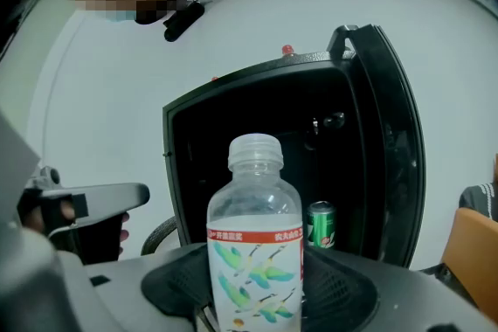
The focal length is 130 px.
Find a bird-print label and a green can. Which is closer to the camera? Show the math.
Bird-print label: at (254, 259), depth: about 5.9 cm
Green can: at (321, 225), depth: about 24.7 cm
Depths: 5.9 < 24.7
Closer to the camera: bird-print label
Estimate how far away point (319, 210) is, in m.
0.26
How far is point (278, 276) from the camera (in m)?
0.06
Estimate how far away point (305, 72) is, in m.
0.15
